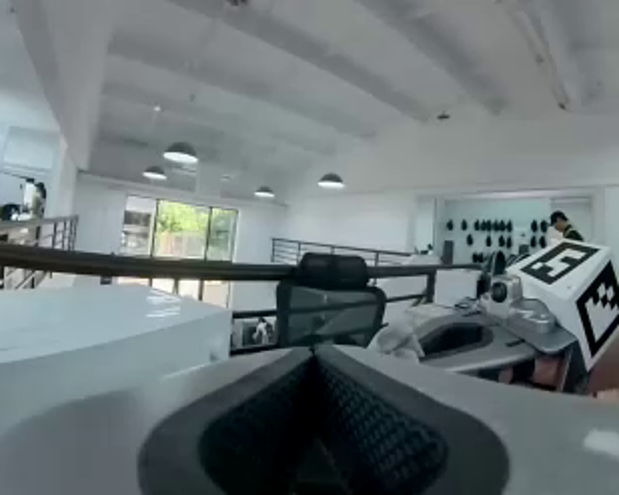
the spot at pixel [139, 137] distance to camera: 574.8 centimeters.
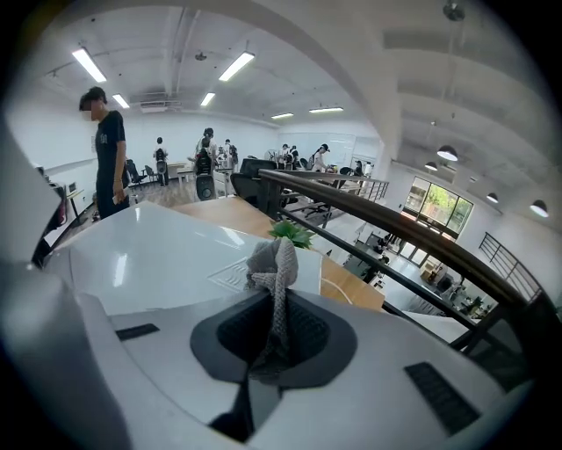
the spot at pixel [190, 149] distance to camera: 417.8 centimeters.
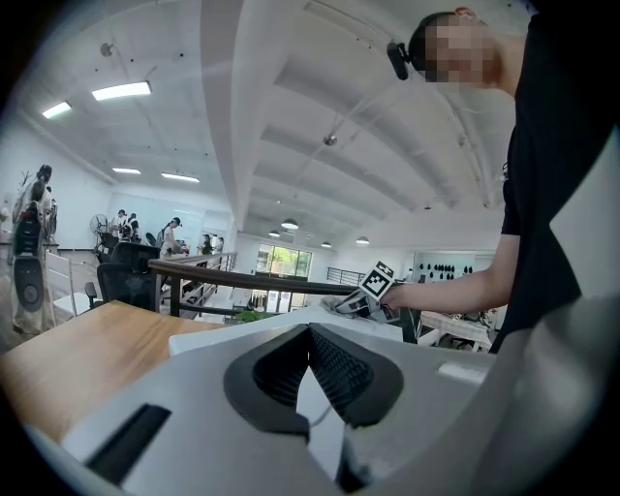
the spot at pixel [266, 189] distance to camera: 489.4 centimeters.
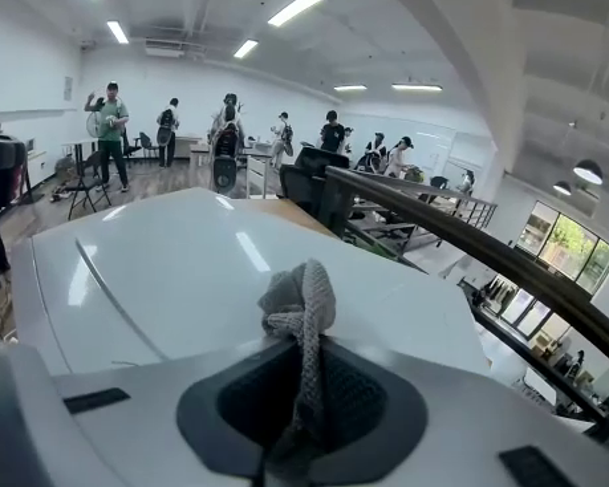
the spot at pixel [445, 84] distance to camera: 322.9 centimeters.
